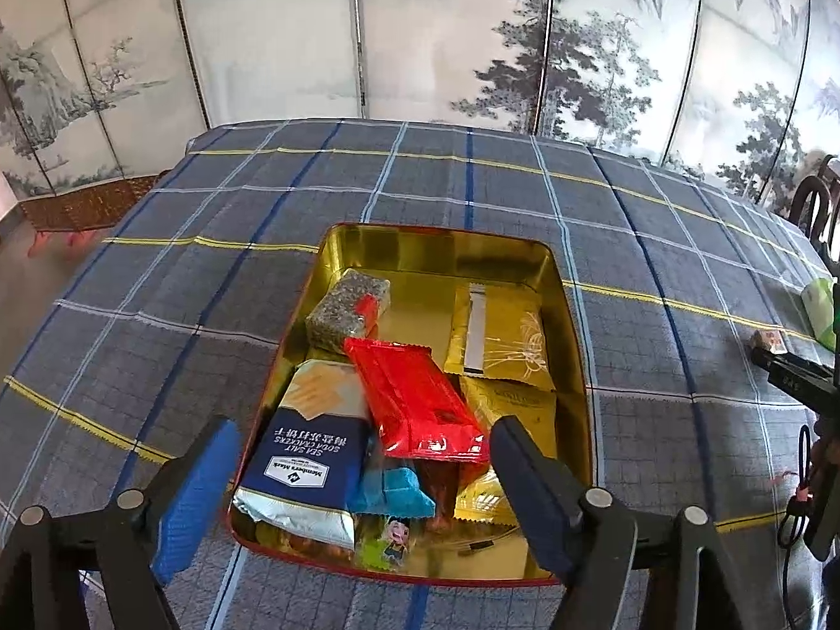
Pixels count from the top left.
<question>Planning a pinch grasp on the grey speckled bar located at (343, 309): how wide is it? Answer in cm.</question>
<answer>about 4.2 centimetres</answer>
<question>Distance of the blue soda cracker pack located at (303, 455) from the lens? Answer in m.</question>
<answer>about 0.181 metres</answer>
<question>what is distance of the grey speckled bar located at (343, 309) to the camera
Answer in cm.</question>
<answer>about 26.1 centimetres</answer>
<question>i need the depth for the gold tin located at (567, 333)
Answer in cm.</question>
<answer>about 22.0 centimetres</answer>
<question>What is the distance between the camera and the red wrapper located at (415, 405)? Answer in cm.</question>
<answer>about 18.9 centimetres</answer>
